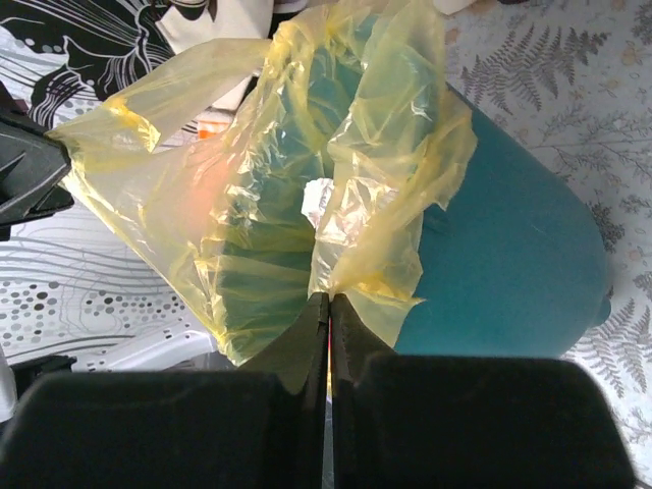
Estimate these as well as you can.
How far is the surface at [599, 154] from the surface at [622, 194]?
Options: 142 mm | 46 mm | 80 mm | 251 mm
46 mm
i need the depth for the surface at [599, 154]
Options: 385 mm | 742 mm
385 mm
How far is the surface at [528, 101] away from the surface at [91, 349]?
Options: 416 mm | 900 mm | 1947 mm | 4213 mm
900 mm
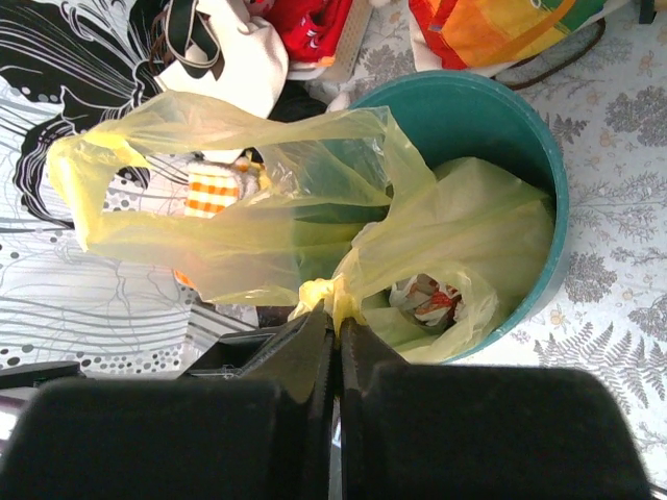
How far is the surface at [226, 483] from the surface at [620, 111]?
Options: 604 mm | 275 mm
604 mm
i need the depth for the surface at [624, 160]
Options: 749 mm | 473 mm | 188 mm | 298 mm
473 mm
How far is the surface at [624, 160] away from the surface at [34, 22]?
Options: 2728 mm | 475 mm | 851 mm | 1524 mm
851 mm
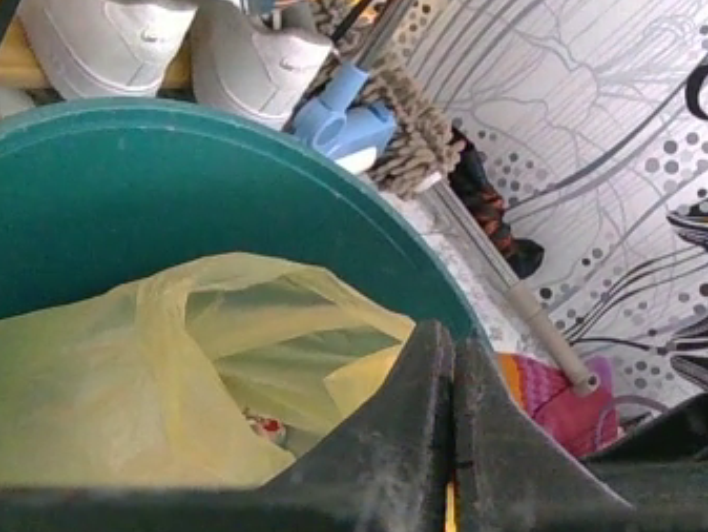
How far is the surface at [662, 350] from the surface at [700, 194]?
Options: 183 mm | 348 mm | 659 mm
183 mm
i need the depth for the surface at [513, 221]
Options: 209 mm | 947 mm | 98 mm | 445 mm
947 mm
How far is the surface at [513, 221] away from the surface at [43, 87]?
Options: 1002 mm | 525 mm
525 mm
